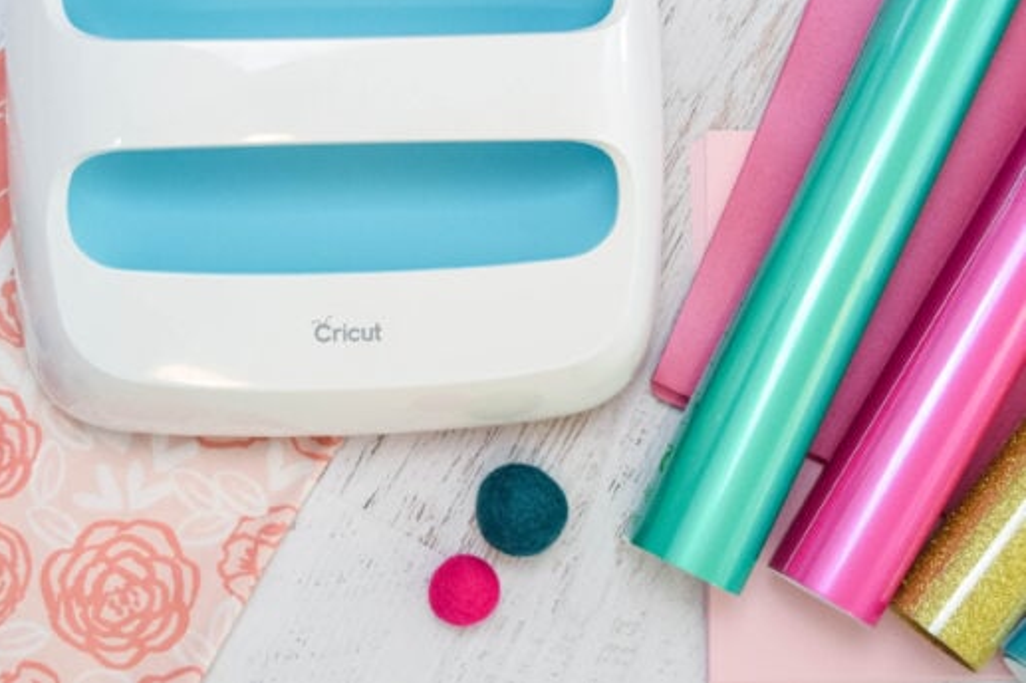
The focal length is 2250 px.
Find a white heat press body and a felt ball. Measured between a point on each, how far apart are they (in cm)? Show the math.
White heat press body: at (336, 116), depth ≈ 84.7 cm
Felt ball: at (520, 509), depth ≈ 87.3 cm
Offset across the image ≈ 16.7 cm
Depth offset = 87.3 - 84.7 = 2.6 cm
Straight-line distance = √(offset across the image² + depth offset²) = √(16.7² + 2.6²) = 16.9 cm
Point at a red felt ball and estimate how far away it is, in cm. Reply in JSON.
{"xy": [463, 590], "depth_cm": 87.8}
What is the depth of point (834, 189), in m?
0.854
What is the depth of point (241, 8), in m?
0.867
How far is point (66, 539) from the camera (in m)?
0.891
